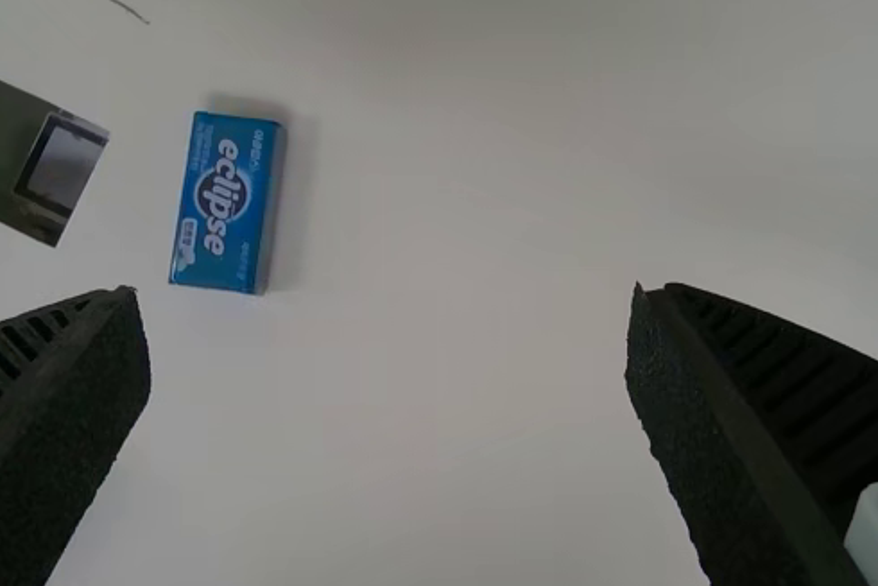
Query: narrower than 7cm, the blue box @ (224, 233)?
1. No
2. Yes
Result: 2
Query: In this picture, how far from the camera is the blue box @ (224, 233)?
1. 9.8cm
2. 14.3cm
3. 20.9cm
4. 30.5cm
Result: 4
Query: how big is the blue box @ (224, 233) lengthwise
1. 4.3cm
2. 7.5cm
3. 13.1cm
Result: 2
